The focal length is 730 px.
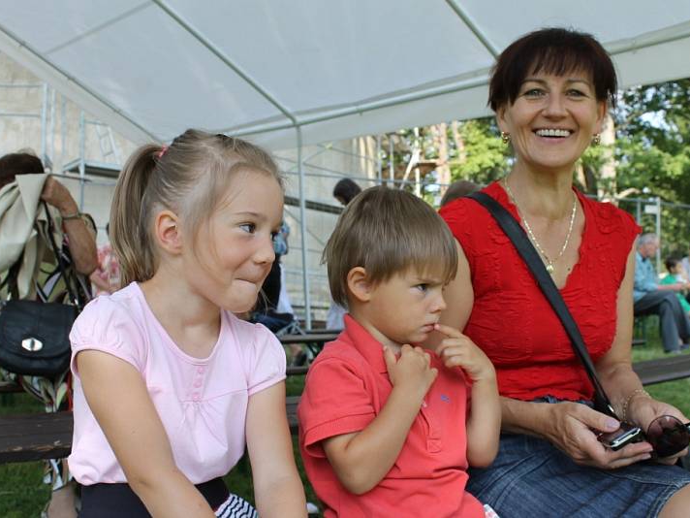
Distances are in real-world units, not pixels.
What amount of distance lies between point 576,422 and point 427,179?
21.7 metres

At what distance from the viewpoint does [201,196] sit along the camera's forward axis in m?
1.48

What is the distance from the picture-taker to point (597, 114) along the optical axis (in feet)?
6.89

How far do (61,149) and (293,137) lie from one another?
19.6 ft

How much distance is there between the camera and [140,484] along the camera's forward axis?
133 centimetres

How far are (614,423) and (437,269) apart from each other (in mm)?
519

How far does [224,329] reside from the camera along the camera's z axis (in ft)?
5.26

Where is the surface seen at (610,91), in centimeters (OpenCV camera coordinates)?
(76, -48, 208)

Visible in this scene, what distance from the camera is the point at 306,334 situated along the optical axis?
567 centimetres

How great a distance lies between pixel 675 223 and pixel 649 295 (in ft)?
17.7

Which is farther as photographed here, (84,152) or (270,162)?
(84,152)

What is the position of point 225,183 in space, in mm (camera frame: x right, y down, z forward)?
(-243, -153, 1488)

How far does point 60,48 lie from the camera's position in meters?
5.85

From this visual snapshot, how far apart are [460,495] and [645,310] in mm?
9210

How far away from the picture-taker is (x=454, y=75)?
17.3 ft

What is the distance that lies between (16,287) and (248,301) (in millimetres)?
2275

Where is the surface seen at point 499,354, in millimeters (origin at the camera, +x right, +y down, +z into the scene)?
(401, 248, 1898)

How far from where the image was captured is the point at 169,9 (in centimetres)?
524

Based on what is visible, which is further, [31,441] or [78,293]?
[78,293]

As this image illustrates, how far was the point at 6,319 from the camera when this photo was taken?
295cm

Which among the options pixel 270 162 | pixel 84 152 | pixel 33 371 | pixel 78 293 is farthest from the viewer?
pixel 84 152

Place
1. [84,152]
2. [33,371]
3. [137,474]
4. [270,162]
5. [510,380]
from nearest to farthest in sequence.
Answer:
[137,474] → [270,162] → [510,380] → [33,371] → [84,152]

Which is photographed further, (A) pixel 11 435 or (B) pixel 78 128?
(B) pixel 78 128
